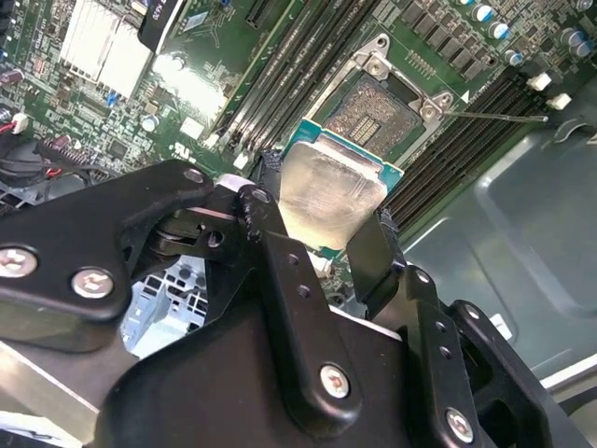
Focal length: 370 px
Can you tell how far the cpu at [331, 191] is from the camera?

~0.144 m.

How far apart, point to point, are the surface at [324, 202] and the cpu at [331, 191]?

~0.006 m.

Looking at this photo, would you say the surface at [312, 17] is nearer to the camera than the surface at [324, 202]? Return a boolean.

False

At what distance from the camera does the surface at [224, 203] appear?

~0.111 m.

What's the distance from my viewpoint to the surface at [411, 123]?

~0.243 m.

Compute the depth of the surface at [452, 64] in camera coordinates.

~0.223 m.

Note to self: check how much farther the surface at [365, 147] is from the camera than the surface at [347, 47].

~0.034 m.

